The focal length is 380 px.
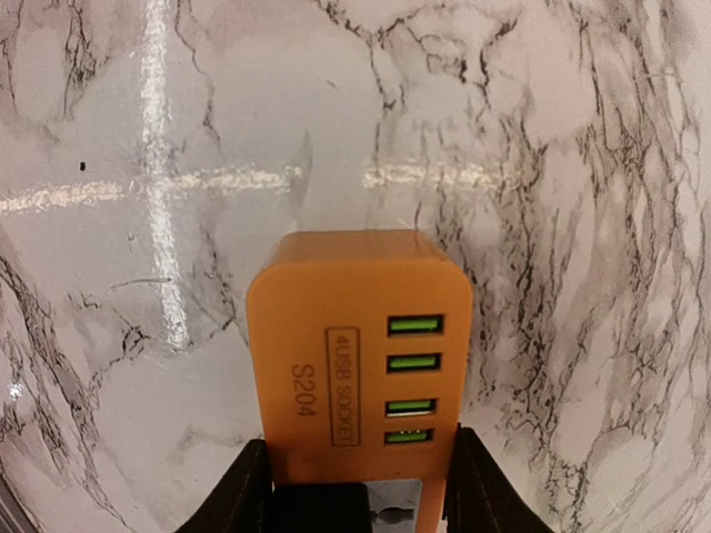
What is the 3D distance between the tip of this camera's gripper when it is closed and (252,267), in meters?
0.060

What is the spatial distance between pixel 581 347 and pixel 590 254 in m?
0.035

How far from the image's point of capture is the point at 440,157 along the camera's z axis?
101mm

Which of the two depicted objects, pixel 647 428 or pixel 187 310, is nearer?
pixel 187 310

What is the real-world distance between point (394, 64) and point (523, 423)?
0.131m

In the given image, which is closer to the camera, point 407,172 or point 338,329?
point 338,329

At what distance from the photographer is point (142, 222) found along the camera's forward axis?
0.103 meters

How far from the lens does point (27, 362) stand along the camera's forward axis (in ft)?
0.374

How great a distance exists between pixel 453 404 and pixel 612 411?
10.4 cm

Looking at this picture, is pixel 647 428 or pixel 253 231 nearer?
pixel 253 231

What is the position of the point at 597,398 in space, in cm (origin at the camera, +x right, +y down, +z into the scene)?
(10.2, 5.5, 12.6)

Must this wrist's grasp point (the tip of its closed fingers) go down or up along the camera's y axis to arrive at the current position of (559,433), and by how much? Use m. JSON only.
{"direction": "down", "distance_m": 0.018}

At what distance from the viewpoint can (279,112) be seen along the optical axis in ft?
0.318

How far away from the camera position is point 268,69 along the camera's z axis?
94mm

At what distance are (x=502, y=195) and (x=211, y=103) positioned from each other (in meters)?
0.087

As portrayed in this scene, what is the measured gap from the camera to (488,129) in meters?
0.100

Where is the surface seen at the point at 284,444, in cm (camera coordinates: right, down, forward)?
(-1.5, 4.4, 8.6)

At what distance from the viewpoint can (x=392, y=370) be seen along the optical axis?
3.22 inches

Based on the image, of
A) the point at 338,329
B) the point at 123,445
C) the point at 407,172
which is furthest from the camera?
the point at 123,445

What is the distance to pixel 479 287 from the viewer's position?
0.366 feet

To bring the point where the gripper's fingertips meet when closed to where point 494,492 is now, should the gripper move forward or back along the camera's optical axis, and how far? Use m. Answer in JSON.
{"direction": "back", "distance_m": 0.030}

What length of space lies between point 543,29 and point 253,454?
14.3 centimetres

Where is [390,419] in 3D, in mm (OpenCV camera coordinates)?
(10, 37, 85)

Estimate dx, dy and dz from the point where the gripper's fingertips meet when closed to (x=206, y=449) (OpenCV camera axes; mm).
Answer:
(-53, 17, 31)

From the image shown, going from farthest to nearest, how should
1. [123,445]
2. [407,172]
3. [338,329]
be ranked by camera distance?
[123,445], [407,172], [338,329]

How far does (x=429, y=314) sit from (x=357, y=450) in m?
0.039

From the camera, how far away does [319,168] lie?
10.1 cm
